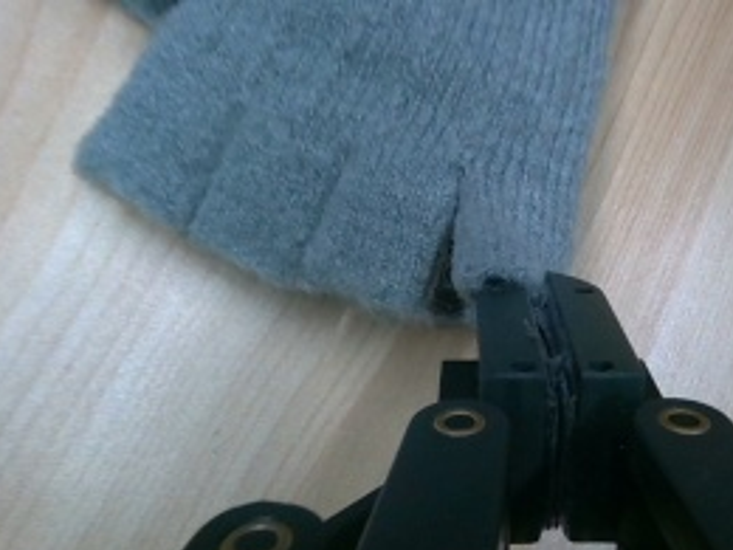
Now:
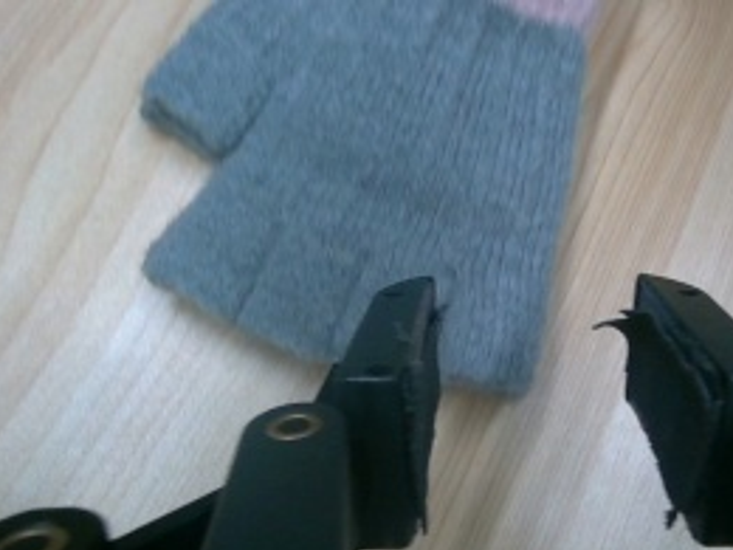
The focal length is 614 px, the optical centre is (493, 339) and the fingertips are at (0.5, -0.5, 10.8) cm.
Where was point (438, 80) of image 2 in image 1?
out of view
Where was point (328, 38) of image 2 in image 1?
out of view
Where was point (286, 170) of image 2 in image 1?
[246, 30]
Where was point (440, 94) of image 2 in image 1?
out of view
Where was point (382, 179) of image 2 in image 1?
[372, 49]
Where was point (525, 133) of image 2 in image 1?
[557, 13]
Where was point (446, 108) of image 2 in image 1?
out of view
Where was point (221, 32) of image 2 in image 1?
out of view
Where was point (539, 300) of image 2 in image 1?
[567, 221]
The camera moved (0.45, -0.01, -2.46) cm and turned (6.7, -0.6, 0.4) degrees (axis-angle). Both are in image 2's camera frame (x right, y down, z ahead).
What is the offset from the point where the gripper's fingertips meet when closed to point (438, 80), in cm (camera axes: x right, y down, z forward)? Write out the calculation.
Same point in image 1: out of view, so can't triangulate
Depth ≈ 15.1 cm
Right of the camera = (x − centre x) × depth / focal length = (438 − 493) × 15.1 / 614 = -1.4 cm
Down from the camera = (y − centre y) × depth / focal length = (80 − 339) × 15.1 / 614 = -6.4 cm
From the fingertips = (right, down, depth) − fingertips = (-1.4, -6.4, 15.1) − (0.5, -0.5, 10.8) = (-1.9, -5.9, 4.3) cm
Between the fingers? no
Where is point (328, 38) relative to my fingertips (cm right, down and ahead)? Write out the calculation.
Same point in image 1: out of view, so can't triangulate
Depth ≈ 15.5 cm
Right of the camera = (x − centre x) × depth / focal length = (328 − 493) × 15.5 / 614 = -4.2 cm
Down from the camera = (y − centre y) × depth / focal length = (38 − 339) × 15.5 / 614 = -7.6 cm
From the fingertips = (right, down, depth) − fingertips = (-4.2, -7.6, 15.5) − (0.5, -0.5, 10.8) = (-4.7, -7.1, 4.7) cm
Between the fingers? no
